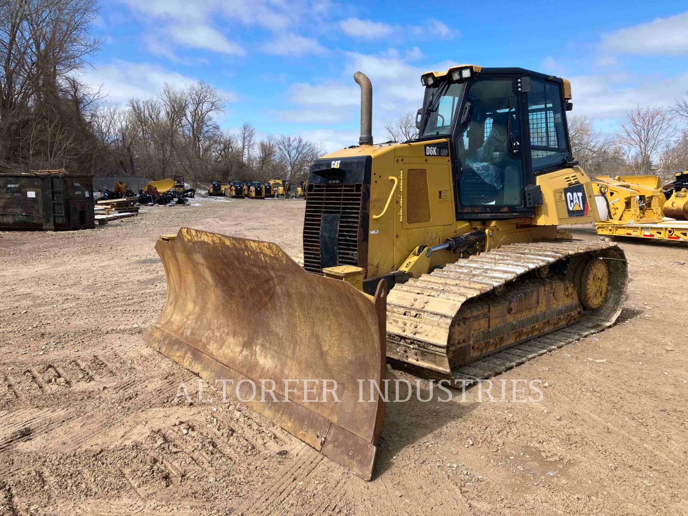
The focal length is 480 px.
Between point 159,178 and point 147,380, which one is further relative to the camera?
point 159,178

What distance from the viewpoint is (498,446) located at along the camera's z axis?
3.15m

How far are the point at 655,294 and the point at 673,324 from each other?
5.94 ft

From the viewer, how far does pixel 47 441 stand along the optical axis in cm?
312

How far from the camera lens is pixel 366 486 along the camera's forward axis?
272 cm

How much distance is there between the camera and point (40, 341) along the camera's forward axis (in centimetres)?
495

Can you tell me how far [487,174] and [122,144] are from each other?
165 feet

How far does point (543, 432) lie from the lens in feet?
10.9

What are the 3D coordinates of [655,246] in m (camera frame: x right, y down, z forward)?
(8.67, -0.31, 13.41)

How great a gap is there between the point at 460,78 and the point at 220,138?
5955 cm

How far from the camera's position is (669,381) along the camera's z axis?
4246 millimetres

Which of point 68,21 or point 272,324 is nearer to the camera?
point 272,324

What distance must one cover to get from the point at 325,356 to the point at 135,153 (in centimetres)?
5402

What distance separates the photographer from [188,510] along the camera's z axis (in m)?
2.49

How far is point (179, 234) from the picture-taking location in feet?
14.7

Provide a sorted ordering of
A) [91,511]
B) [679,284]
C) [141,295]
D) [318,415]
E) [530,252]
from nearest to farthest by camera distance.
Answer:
1. [91,511]
2. [318,415]
3. [530,252]
4. [141,295]
5. [679,284]

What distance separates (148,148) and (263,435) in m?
55.6

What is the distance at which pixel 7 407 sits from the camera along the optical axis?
11.7 feet

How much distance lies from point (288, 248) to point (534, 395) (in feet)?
28.6

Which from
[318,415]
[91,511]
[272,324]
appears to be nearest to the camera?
[91,511]

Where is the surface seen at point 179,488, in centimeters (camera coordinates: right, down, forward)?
(-91, 128, 267)

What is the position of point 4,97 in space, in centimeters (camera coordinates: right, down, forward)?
(-1810, -856, 2566)

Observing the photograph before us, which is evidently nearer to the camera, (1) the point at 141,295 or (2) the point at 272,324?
(2) the point at 272,324
